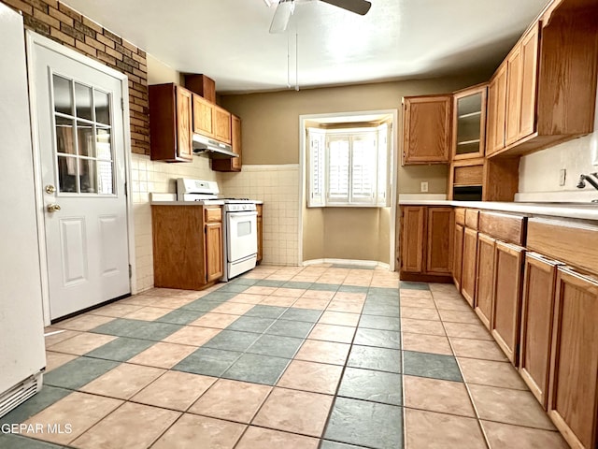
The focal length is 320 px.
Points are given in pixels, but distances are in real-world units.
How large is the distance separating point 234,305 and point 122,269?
1191mm

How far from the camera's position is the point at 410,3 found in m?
2.48

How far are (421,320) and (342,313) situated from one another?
2.03ft

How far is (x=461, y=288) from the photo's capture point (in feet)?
9.93

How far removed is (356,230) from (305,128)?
169 centimetres

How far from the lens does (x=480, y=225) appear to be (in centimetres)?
243

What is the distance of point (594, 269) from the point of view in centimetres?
104

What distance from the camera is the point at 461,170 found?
3.77 m

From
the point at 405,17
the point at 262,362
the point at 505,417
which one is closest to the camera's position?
the point at 505,417

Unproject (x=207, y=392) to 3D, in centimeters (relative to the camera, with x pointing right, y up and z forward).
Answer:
(-44, -81, 157)

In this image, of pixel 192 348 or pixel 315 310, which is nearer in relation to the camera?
pixel 192 348

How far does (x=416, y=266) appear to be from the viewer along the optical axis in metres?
3.71

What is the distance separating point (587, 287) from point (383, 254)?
12.0 ft

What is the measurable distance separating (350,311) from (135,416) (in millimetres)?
1759

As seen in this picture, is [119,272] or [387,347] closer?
[387,347]

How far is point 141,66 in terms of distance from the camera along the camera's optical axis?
333cm

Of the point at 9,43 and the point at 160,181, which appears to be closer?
the point at 9,43

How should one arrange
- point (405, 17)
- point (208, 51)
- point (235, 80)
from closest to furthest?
point (405, 17) < point (208, 51) < point (235, 80)

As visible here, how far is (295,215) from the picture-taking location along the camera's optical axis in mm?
4668

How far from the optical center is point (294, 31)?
9.51ft

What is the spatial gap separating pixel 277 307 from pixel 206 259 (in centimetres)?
100

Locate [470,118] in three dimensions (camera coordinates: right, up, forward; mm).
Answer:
(1927, 1192, 3629)

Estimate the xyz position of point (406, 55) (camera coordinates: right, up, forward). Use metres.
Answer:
(1.14, 1.78, 3.40)
